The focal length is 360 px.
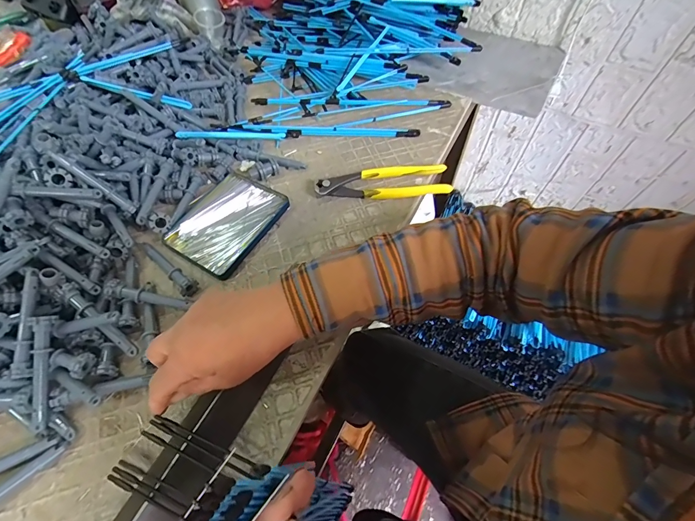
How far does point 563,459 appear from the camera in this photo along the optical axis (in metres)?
0.217

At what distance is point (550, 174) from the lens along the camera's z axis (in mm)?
767

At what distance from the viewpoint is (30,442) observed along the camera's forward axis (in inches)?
11.98

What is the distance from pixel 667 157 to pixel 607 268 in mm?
570

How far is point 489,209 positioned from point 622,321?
126mm

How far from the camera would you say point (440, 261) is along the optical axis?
286 mm

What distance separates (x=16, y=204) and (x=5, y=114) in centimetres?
18.1

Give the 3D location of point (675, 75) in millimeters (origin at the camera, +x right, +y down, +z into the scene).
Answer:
(471, -267, 517)

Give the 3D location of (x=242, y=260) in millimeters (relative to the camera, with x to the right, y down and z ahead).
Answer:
(-119, 0, 399)

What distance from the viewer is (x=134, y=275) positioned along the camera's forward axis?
1.254 ft

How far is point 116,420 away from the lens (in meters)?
0.316

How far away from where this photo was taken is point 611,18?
0.503 meters

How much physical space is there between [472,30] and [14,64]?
0.724 metres

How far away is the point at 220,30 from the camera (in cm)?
64.0

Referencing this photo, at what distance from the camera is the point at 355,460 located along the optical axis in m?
0.962

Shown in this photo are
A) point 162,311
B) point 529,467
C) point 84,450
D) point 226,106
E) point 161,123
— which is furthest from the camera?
point 226,106

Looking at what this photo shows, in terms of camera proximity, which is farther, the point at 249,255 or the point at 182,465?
the point at 249,255

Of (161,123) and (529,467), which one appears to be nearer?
(529,467)

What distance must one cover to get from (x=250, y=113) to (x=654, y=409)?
549 millimetres

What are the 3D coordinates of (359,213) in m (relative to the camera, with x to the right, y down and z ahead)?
(0.014, -0.057, 0.430)

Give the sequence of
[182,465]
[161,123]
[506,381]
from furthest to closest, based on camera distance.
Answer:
[506,381], [161,123], [182,465]

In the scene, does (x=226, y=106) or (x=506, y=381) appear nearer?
(x=226, y=106)

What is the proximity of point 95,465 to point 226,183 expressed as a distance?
316mm
